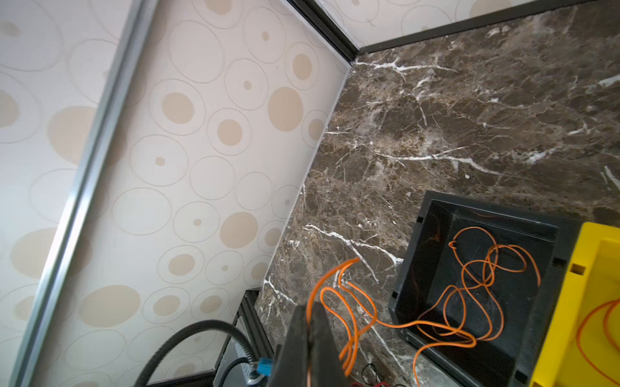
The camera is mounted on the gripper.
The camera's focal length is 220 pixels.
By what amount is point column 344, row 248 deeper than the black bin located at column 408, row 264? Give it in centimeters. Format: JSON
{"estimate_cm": 17.7}
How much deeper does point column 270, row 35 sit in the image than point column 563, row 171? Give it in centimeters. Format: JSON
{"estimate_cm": 27.5}
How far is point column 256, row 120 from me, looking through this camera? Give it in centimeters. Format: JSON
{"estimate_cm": 54.7}
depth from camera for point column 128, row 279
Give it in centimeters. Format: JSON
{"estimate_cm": 49.5}
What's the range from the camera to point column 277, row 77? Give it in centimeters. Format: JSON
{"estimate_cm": 54.4}
